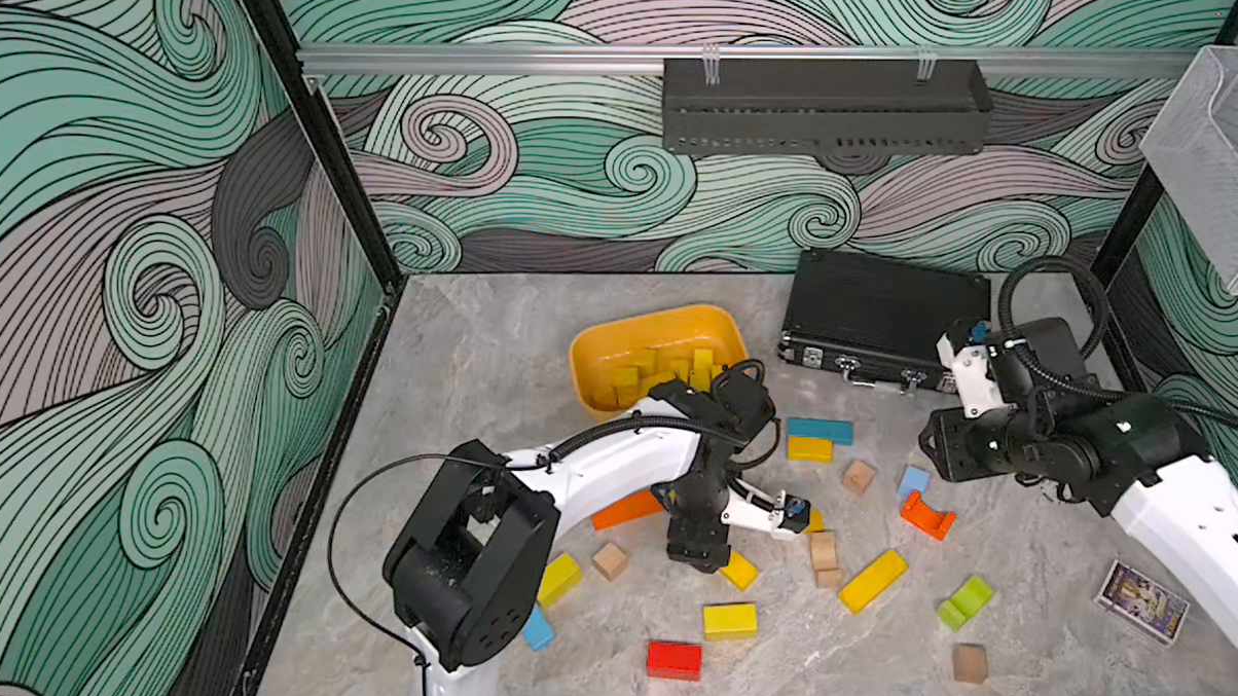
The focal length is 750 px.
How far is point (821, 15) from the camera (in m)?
0.947
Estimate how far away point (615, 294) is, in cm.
121.5
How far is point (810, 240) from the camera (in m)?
1.225
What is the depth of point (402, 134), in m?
1.074
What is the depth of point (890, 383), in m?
1.067
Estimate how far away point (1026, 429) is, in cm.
60.5
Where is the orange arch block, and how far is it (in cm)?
(915, 510), 95.3 cm
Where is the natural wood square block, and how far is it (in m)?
(859, 476), 0.973 m
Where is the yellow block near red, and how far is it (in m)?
(734, 622), 0.846 m
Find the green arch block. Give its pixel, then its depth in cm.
(974, 597), 86.8 cm
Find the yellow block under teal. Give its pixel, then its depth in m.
(800, 450), 1.017 m
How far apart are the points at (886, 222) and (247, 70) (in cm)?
90.8
